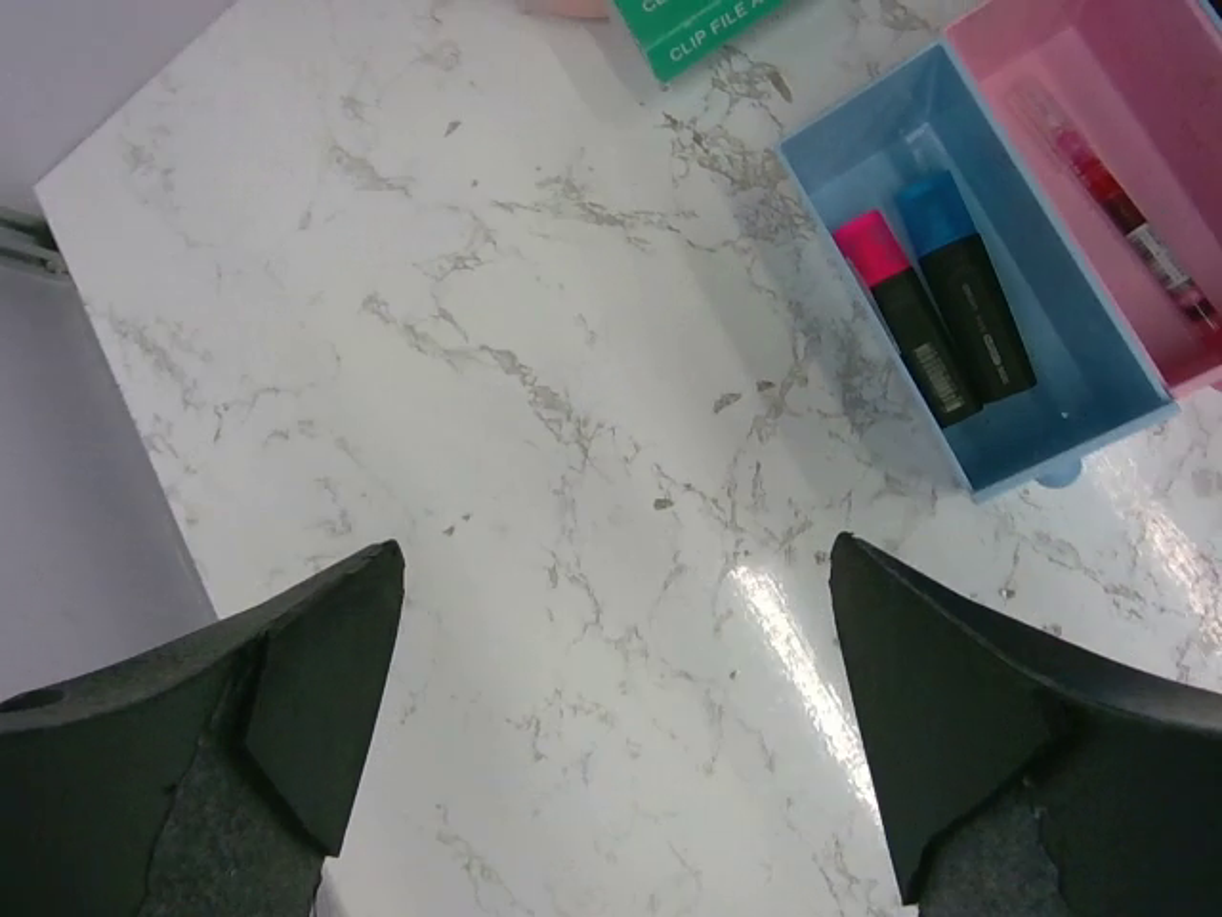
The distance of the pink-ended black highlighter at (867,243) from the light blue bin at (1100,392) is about 11.9 cm.
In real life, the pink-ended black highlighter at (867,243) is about 10.3 cm long.
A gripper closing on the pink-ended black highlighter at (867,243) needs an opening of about 2.2 cm.
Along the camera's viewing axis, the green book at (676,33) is 34.7 cm out.
